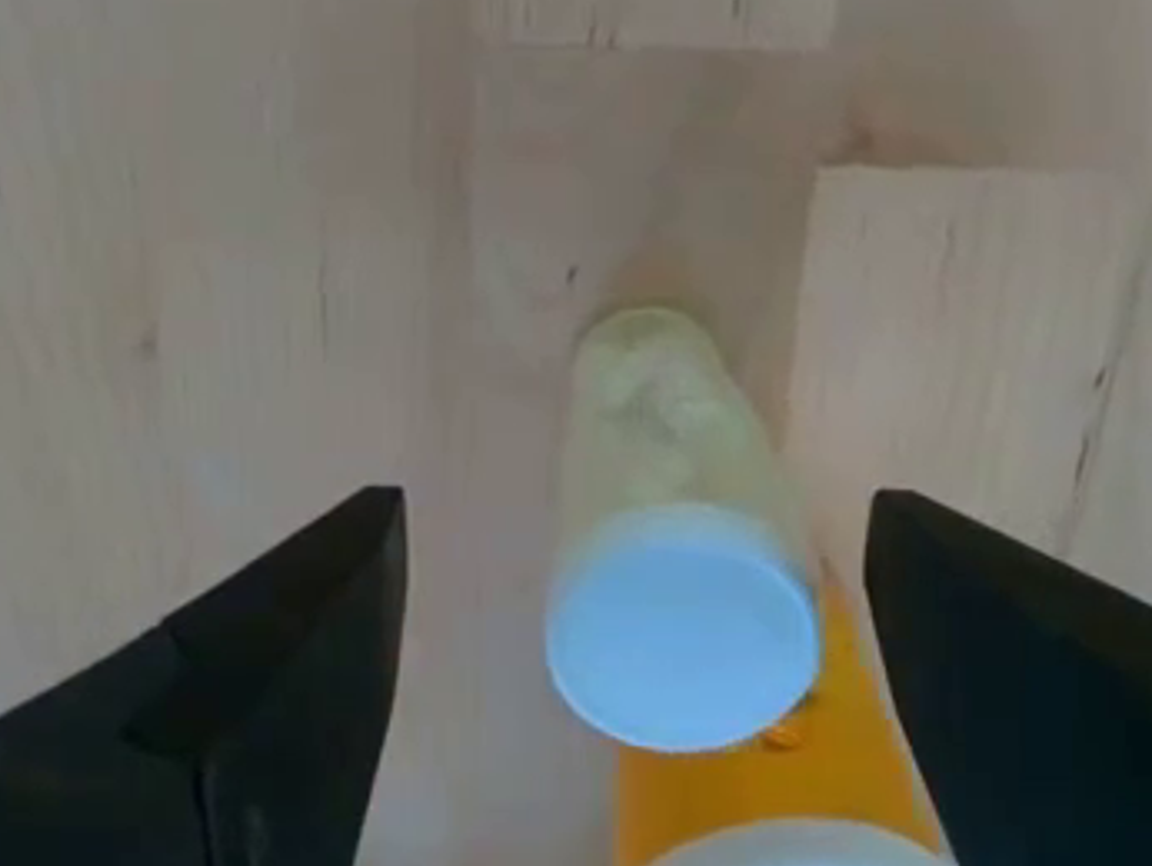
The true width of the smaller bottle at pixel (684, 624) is 2 centimetres.
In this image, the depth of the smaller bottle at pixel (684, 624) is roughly 10 centimetres.
